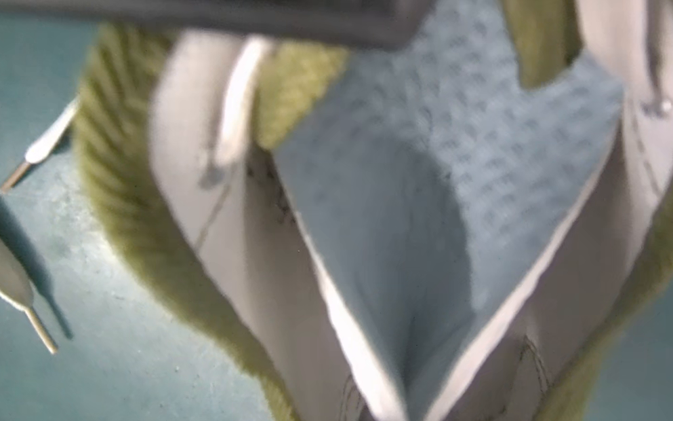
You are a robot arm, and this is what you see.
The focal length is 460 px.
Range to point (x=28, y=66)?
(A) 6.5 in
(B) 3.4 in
A
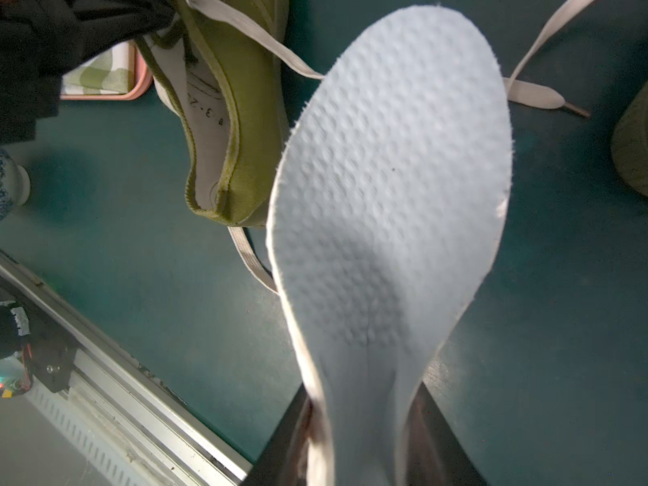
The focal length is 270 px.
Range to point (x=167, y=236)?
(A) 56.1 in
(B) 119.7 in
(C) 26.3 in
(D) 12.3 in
D
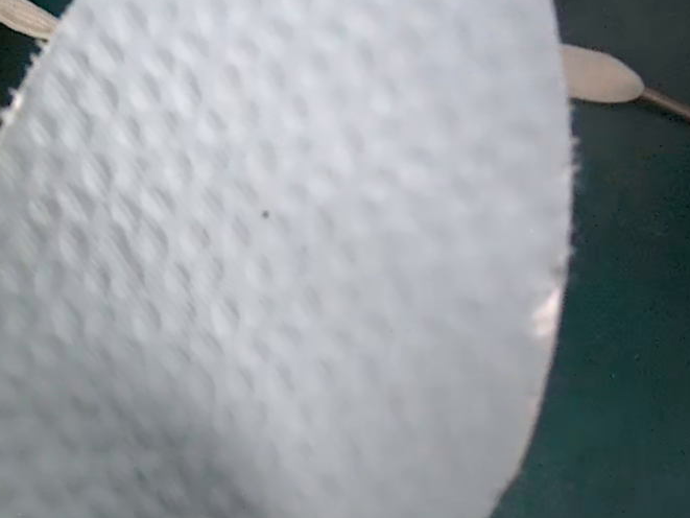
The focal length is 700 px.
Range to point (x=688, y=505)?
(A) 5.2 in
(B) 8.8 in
B
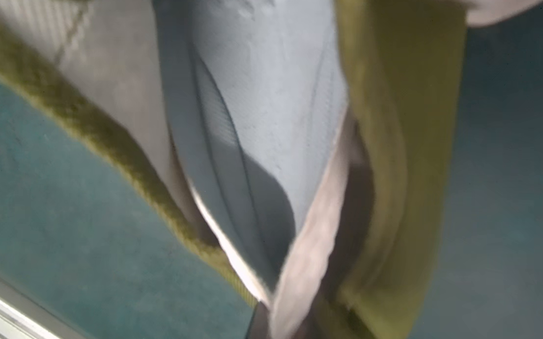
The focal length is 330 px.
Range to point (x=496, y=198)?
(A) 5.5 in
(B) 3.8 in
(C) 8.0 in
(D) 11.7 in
A
